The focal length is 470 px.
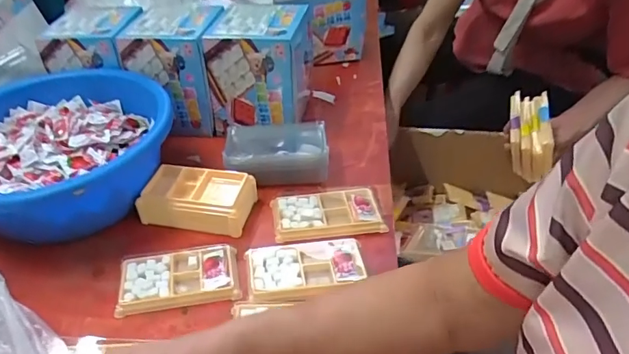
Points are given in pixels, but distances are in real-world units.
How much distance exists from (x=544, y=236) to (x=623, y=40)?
825mm

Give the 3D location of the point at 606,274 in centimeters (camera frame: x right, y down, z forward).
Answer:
(14.6, 5.1, 25.7)

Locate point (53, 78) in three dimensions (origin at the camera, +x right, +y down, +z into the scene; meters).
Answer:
(-0.405, -0.153, 0.693)

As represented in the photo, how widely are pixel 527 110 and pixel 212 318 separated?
0.68 metres

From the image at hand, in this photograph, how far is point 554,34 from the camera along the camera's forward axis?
1.05m

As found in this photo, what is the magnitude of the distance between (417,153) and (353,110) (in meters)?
0.24

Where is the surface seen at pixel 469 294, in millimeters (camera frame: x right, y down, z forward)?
(115, 90, 369)

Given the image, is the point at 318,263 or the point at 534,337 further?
the point at 318,263

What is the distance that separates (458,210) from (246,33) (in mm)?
550

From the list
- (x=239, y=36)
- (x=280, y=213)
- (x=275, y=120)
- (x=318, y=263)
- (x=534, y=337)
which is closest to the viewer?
(x=534, y=337)

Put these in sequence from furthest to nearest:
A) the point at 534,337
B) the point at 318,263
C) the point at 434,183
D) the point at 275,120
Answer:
the point at 434,183 → the point at 275,120 → the point at 318,263 → the point at 534,337

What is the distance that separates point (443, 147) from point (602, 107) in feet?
0.93

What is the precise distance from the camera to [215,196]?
1.983ft

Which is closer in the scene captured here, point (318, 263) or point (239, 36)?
point (318, 263)

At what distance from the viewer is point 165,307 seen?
0.49m

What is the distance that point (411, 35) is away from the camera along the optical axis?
1055mm

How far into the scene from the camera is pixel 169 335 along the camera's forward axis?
0.47 metres

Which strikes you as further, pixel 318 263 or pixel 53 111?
pixel 53 111

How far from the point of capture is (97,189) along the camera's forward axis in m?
0.52

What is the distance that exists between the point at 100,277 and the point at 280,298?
222 mm

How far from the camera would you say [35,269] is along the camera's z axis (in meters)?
0.53

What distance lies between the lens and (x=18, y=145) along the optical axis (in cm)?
59.4

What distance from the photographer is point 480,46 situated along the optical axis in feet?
3.79
